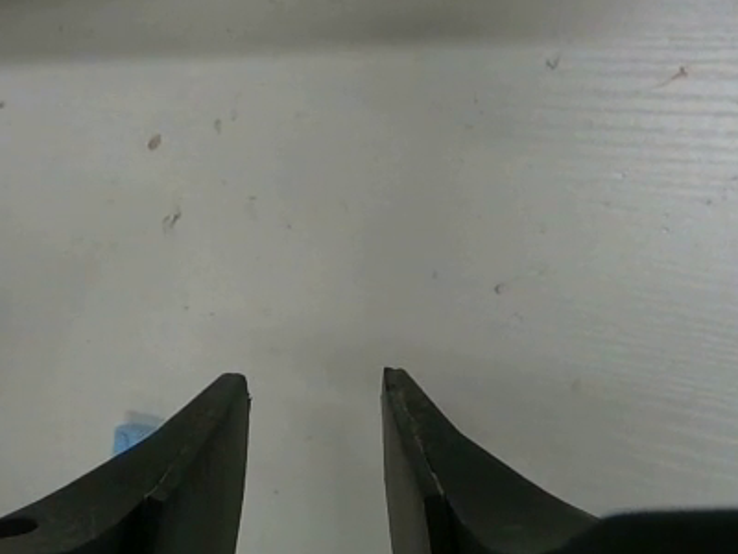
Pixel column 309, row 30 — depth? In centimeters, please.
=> 22.4
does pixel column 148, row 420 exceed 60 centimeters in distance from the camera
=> No
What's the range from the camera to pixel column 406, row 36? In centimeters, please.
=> 21.4
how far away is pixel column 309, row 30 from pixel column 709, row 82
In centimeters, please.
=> 11.4
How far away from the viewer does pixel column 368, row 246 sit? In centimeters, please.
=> 21.8
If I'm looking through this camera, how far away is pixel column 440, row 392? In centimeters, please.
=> 21.1
